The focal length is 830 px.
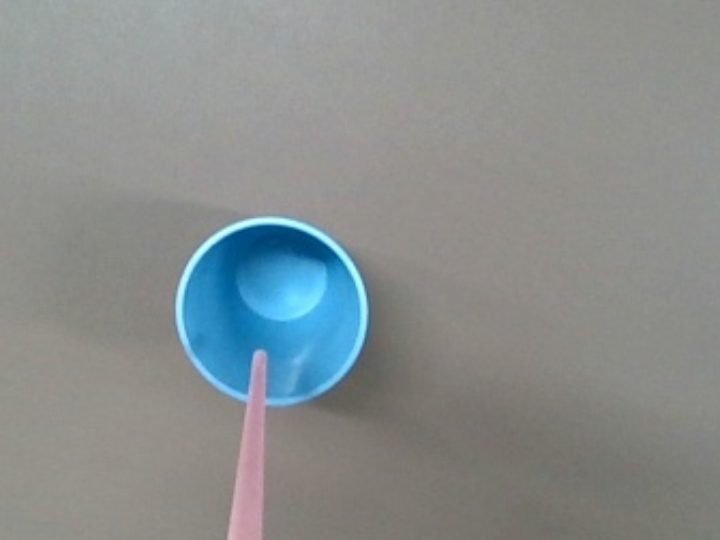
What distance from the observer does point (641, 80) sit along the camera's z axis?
0.437 meters

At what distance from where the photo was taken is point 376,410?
0.455 m

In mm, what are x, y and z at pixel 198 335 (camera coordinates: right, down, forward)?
(-71, 29, 359)

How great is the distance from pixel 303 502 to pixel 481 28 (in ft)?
0.889

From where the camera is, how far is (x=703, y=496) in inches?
18.63

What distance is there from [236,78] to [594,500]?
0.303m

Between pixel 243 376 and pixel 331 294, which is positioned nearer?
pixel 243 376

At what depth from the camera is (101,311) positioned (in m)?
0.439

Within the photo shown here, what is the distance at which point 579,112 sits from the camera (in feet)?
1.436

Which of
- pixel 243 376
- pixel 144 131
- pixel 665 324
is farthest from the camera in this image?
pixel 665 324

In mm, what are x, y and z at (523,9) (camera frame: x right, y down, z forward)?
(82, -131, 429)

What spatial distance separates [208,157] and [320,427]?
0.158 meters

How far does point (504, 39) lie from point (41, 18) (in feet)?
0.770

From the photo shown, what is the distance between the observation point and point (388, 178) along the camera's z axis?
1.434 feet

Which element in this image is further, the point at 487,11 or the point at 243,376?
the point at 487,11

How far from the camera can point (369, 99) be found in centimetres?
43.1

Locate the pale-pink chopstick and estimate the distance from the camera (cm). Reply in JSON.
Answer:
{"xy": [249, 519], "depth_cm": 17.4}

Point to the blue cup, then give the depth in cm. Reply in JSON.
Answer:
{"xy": [273, 311], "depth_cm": 44.4}

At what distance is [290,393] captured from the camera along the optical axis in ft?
1.157
